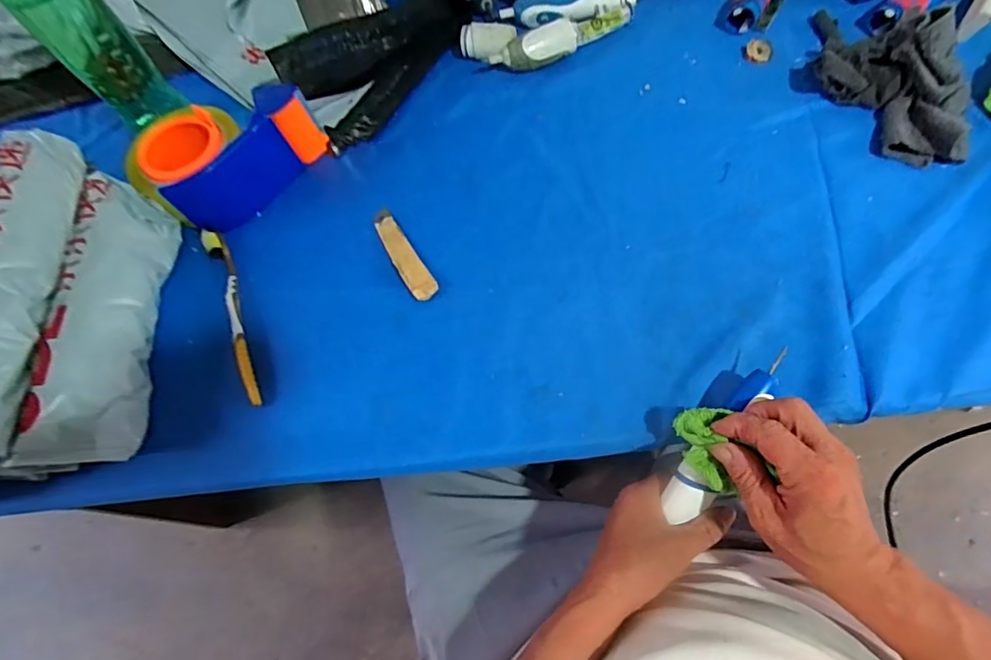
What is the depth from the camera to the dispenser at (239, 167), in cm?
46.7
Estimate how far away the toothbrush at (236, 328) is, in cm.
43.6
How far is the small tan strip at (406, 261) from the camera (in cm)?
45.3
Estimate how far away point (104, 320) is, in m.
0.39
